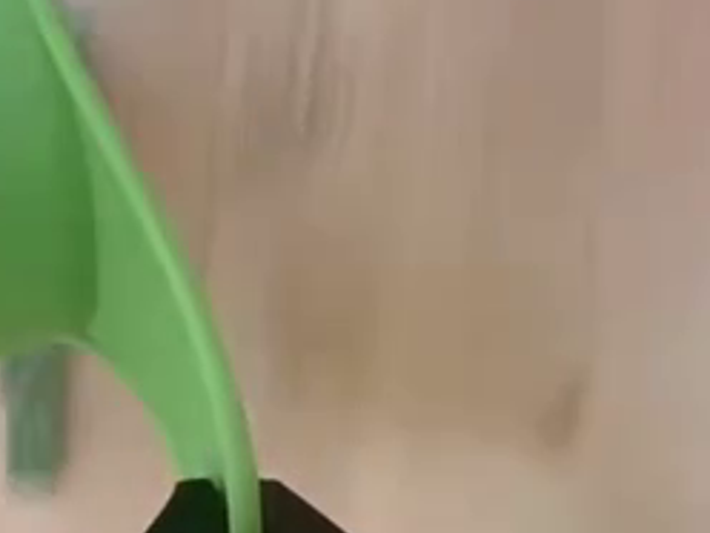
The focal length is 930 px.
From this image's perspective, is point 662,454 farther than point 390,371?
No

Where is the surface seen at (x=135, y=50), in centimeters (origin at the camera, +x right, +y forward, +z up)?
(-6.5, 27.3, 6.4)

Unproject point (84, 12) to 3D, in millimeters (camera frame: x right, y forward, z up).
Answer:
(-84, 287, 79)

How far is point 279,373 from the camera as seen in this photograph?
22.5 centimetres

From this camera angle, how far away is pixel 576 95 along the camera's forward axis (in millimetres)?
212

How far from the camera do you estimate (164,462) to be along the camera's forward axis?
23.2 centimetres

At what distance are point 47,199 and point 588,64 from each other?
0.13 m

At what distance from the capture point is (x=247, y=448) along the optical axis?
3.79 inches

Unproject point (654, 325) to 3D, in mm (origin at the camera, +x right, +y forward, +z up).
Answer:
(55, 193, -12)

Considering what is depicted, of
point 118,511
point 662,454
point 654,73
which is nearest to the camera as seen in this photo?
point 662,454

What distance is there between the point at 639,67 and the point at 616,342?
56 millimetres

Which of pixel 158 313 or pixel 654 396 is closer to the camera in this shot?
pixel 158 313

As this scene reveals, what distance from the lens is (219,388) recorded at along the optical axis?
3.88 inches

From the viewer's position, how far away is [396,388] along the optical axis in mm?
211

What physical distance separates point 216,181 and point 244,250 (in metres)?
0.02

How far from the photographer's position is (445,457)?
0.20 meters

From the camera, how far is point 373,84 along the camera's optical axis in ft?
0.77

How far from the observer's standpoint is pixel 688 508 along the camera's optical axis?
7.13 inches

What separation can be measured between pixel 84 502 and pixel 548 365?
126 millimetres

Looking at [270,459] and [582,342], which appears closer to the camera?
[582,342]

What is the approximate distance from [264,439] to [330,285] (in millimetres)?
40

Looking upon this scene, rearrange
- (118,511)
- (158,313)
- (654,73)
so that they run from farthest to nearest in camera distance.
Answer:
(118,511), (654,73), (158,313)
